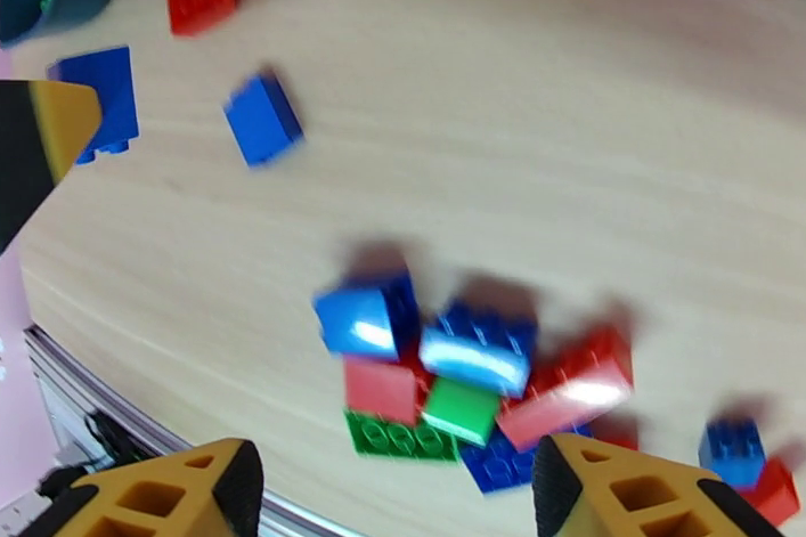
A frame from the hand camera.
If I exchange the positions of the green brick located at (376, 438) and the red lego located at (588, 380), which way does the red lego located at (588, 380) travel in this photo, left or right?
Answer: left
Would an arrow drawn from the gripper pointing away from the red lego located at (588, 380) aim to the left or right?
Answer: left
